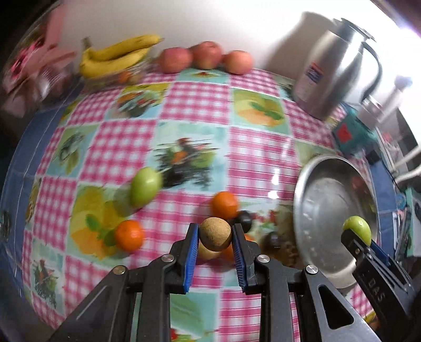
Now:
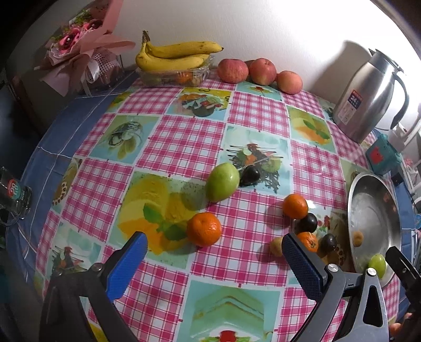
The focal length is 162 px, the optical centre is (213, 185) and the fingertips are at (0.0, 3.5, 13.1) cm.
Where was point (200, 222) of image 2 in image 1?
[122, 232]
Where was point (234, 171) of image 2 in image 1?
[152, 175]
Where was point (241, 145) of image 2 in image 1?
[171, 142]
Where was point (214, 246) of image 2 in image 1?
[143, 250]
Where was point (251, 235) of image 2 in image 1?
[178, 238]
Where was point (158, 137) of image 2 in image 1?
[96, 146]
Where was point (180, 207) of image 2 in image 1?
[114, 214]
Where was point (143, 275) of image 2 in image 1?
[93, 279]
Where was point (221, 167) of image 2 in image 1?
[138, 173]
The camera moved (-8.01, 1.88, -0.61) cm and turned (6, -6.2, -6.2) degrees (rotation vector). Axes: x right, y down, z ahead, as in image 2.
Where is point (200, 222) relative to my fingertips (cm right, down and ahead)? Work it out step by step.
Match in image 1: (122, 232)
Lens distortion: too large to triangulate
Estimated depth: about 16.9 cm
Right of the camera = (x - centre x) * depth / focal length = (200 - 213) * 16.9 / 162 = -1.4 cm
Down from the camera = (y - centre y) * depth / focal length = (222 - 185) * 16.9 / 162 = 3.9 cm
Offset = (right, down, depth) - fingertips = (-1.4, 3.9, 16.9) - (0.0, 3.5, 13.1) = (-1.4, 0.4, 3.8) cm
Would closing now pinch that exact spot? no
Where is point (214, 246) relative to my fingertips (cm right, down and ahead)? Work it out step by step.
Match in image 1: (143, 250)
Lens distortion: too large to triangulate
Estimated depth: about 18.8 cm
Right of the camera: about 0.1 cm
Down from the camera: about 7.5 cm
Offset = (right, down, depth) - fingertips = (0.1, 7.5, 18.8) - (0.0, 3.5, 13.1) = (0.1, 4.0, 5.7) cm
Would closing now pinch that exact spot? no
